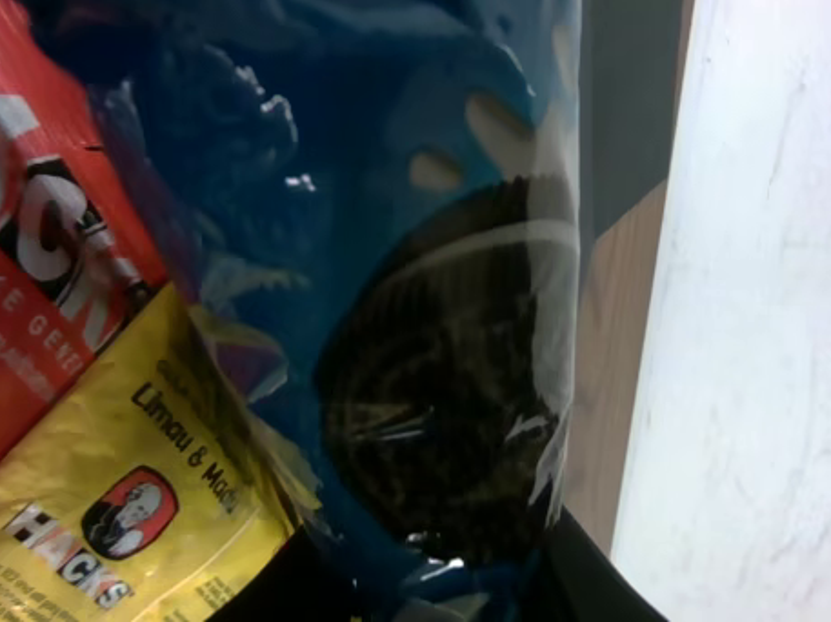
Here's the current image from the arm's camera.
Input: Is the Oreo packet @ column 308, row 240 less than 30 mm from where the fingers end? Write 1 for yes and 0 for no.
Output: 0
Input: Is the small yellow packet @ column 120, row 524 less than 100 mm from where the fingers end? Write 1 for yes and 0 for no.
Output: 1
